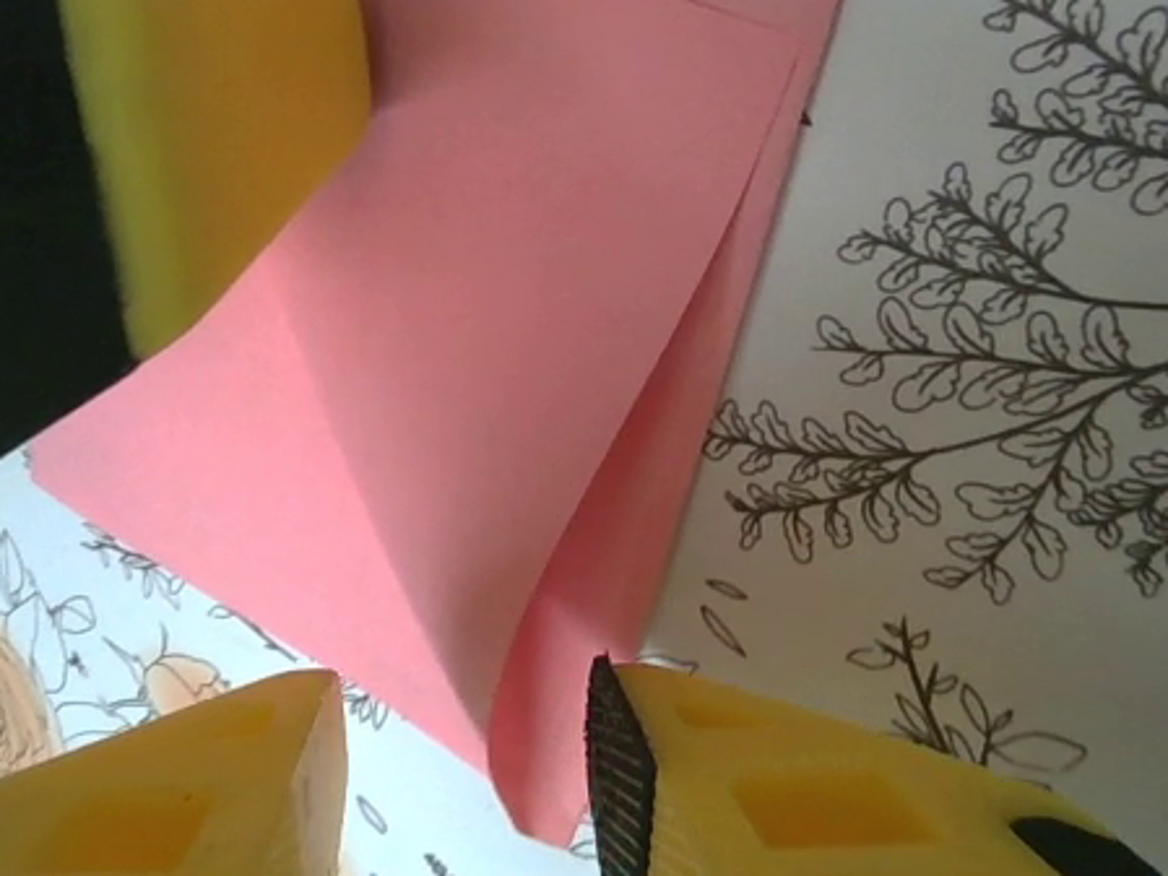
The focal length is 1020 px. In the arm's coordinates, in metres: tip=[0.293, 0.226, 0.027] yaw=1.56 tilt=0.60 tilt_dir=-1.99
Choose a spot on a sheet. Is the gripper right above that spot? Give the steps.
Sheet: pixel (505, 274)
Spot straight below the gripper: (556, 631)
Error right in the image: about -0.005 m
Error up in the image: about 0.038 m
Image right, in the arm's axes = (cos(yaw), sin(yaw)) = (cos(1.56), sin(1.56)) = (0.011, 1.000)
Image up, in the arm's axes = (-sin(yaw), cos(yaw)) = (-1.000, 0.011)
Move = error right * image right + error up * image up = -0.005 * (0.011, 1.000) + 0.038 * (-1.000, 0.011) = (-0.038, -0.005) m
Target = tip + move = (0.293, 0.226) + (-0.038, -0.005) = (0.255, 0.221) m
Distance to move = sqrt((-0.038)^2 + (-0.005)^2) = 0.038 m
Lined up (within 0.02 m)? 0.038 >= 0.02, so no
